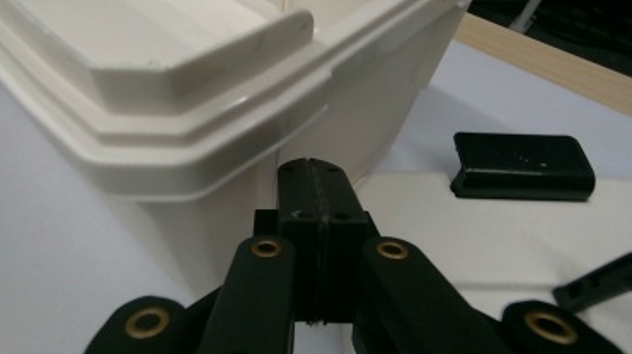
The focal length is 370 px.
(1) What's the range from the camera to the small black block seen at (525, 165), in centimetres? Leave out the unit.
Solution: 18
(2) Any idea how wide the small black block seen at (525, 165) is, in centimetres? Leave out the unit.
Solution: 3
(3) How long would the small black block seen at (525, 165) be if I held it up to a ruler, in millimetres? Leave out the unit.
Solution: 65
